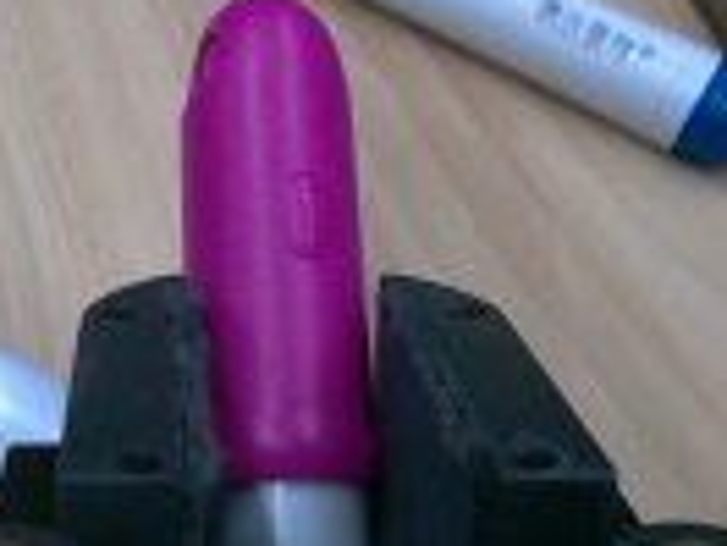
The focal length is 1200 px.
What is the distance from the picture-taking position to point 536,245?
7.02 inches

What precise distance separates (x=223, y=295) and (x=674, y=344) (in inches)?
3.45

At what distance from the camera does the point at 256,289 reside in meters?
0.101

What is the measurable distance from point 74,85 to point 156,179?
0.023 metres

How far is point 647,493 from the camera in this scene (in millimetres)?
157

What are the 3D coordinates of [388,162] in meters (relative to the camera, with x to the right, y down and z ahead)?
(0.003, -0.016, 0.183)

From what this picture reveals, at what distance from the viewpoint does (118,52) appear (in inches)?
7.42

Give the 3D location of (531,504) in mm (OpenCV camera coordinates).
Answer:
(10, 14, 73)

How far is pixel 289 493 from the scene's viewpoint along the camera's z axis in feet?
0.302

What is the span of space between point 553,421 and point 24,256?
4.03 inches

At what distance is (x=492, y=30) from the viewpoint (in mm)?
190

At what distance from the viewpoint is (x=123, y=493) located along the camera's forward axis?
0.070 meters

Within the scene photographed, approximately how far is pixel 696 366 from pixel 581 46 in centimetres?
5.1

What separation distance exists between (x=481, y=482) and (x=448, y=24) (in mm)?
130

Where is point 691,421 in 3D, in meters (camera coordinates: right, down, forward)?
(0.042, 0.020, 0.164)

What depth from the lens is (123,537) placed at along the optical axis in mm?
70

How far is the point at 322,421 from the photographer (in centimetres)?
9.4
